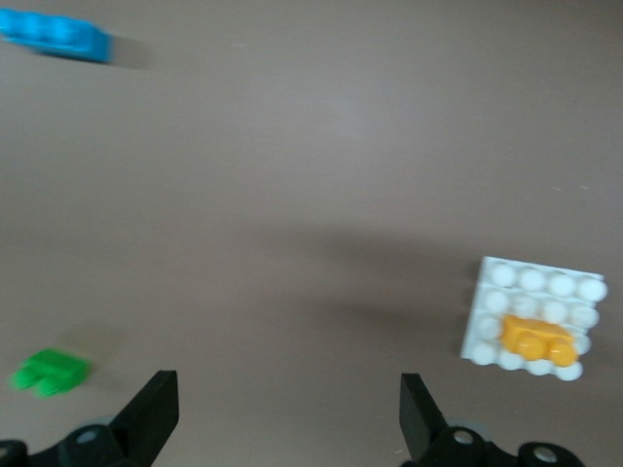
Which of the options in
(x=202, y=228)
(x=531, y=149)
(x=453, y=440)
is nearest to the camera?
(x=453, y=440)

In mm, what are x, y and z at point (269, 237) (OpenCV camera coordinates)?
(-55, 0, 458)

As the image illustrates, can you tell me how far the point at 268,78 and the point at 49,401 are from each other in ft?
1.82

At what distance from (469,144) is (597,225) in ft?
0.55

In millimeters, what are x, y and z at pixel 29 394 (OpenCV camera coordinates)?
(-419, 231, 551)

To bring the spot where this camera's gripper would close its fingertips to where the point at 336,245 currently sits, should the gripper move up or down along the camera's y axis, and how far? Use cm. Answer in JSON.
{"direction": "up", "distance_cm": 5.3}

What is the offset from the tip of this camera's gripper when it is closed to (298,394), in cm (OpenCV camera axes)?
(-1.1, 14.5, 33.3)

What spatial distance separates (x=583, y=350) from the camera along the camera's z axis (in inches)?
16.61

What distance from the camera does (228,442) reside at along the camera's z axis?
52.7 centimetres

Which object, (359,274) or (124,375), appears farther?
(124,375)

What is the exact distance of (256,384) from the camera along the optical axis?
502mm

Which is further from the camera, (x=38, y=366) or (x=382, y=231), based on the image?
(x=38, y=366)

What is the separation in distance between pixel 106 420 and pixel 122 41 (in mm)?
509

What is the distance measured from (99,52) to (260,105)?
0.617 feet

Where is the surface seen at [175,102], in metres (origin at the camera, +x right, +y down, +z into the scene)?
(-0.162, -0.158, 0.438)

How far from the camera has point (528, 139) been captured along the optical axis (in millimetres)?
400

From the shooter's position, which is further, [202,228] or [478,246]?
[202,228]

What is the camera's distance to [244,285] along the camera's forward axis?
18.68 inches

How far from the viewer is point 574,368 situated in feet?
1.39

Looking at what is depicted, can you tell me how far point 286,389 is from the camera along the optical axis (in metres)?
0.50

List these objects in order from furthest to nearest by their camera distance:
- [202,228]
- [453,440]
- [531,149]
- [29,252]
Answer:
1. [29,252]
2. [202,228]
3. [531,149]
4. [453,440]

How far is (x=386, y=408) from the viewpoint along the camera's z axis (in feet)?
1.59

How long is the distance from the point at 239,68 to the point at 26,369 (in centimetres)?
45.6

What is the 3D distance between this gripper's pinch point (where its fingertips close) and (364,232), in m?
0.29

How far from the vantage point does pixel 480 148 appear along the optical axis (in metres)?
0.41

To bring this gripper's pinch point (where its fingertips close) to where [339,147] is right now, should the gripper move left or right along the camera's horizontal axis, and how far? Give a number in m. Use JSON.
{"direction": "right", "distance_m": 0.038}

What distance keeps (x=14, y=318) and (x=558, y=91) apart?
0.74m
